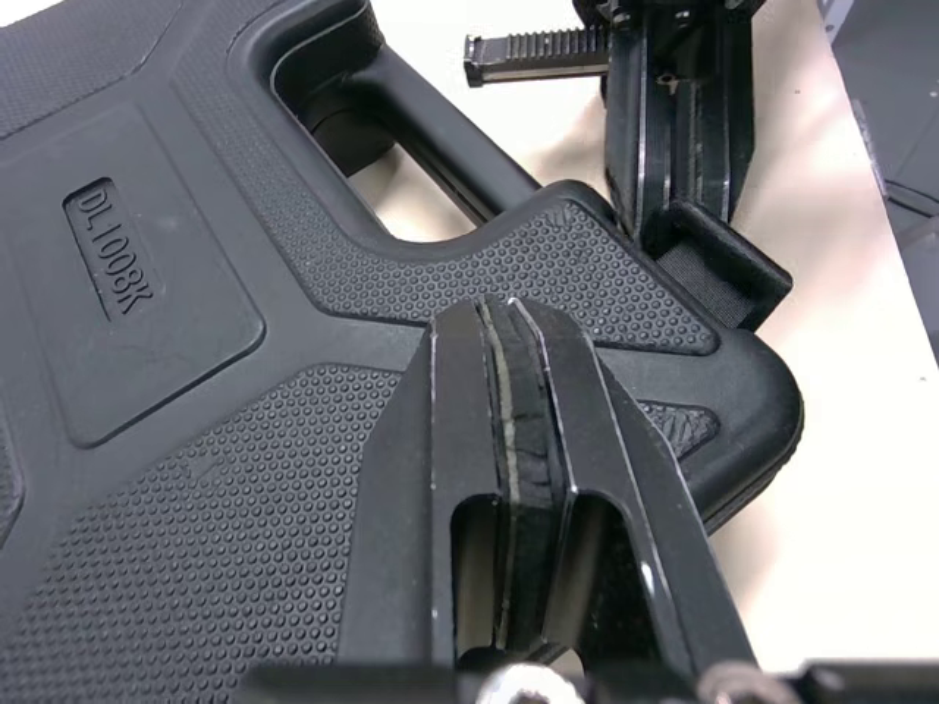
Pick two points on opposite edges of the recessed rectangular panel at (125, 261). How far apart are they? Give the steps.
Physical span ≈ 4.1 cm
Opposite edges: (33, 315), (201, 218)
Span in pixels = sqrt((201 - 33)^2 + (315 - 218)^2) = 194 px
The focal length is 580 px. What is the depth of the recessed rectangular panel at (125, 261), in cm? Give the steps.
Distance = focal length * physical span / span in pixels = 580 * 4.1 / 194 = 12.3 cm
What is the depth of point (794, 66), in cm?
20.8
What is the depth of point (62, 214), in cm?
13.9
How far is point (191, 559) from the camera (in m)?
0.097
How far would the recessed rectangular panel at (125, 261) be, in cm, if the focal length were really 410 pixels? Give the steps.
Distance = focal length * physical span / span in pixels = 410 * 4.1 / 194 = 8.7 cm
